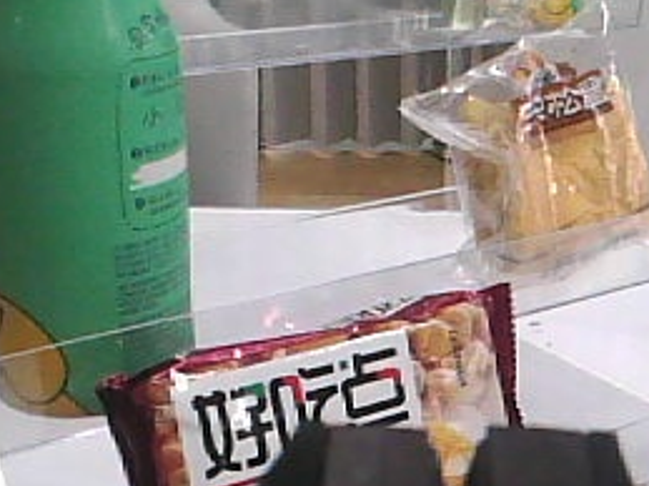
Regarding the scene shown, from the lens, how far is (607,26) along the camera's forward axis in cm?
55.6

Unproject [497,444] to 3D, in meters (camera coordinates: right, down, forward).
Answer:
(0.015, 0.018, 0.107)

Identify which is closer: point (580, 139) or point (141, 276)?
point (141, 276)

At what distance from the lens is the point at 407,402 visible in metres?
0.386

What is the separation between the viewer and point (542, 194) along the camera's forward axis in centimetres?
48.3

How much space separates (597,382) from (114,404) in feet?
1.130

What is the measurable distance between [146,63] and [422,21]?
0.164 m

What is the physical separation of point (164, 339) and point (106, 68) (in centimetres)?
8.4

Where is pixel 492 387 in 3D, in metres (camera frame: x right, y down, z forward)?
(0.056, 0.048, 0.404)

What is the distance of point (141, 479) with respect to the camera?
35.3cm

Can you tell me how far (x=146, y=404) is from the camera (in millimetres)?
351

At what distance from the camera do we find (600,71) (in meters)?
0.496

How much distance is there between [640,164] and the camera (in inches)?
19.93

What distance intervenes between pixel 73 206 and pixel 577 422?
1.023 feet

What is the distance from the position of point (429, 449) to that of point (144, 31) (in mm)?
275

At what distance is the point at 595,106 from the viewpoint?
0.489 meters

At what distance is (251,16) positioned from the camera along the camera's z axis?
1.503 feet

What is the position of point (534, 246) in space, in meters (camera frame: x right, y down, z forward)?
(0.083, 0.002, 0.480)

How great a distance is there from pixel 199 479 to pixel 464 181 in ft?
0.669
